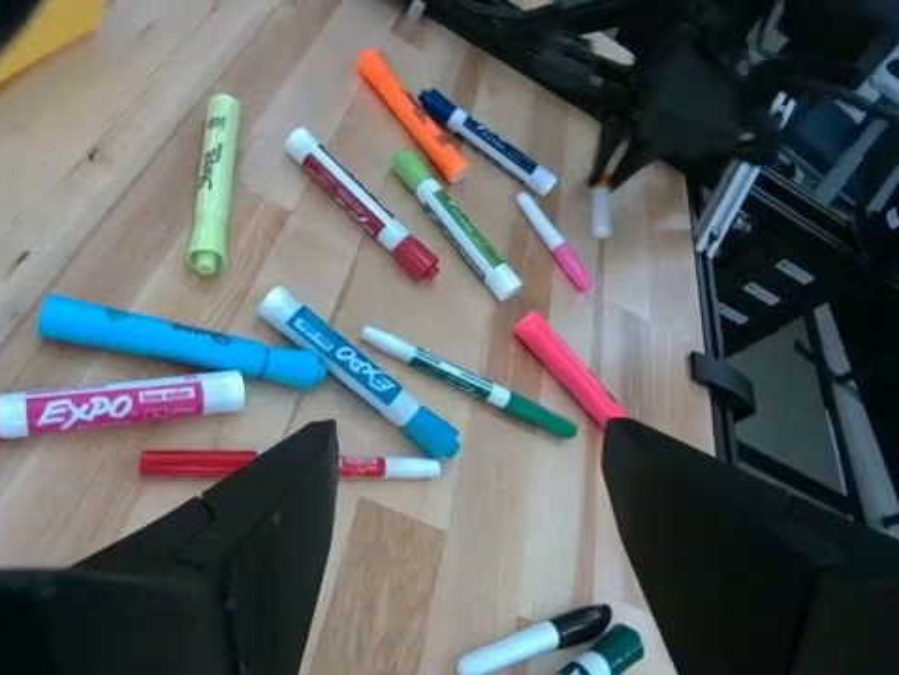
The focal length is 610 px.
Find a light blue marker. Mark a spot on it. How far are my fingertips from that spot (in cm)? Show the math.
Where the fingertips would meet: pixel (478, 450), depth ≈ 11.0 cm
Light blue marker: pixel (175, 343), depth ≈ 26.5 cm
Forward = object depth - fingertip depth = 26.5 - 11.0 = 15.5 cm
Right of the fingertips ≈ -11.7 cm
Down from the fingertips ≈ -2.0 cm
Straight-line distance = √(forward² + right² + down²) = √(15.5² + (-11.7)² + (-2.0)²) = 19.5 cm
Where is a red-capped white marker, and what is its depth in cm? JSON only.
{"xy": [70, 412], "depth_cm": 23.2}
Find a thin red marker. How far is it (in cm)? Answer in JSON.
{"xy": [207, 463], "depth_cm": 25.3}
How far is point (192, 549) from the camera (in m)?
0.061
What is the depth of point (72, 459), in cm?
23.8
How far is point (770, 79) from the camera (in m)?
0.531
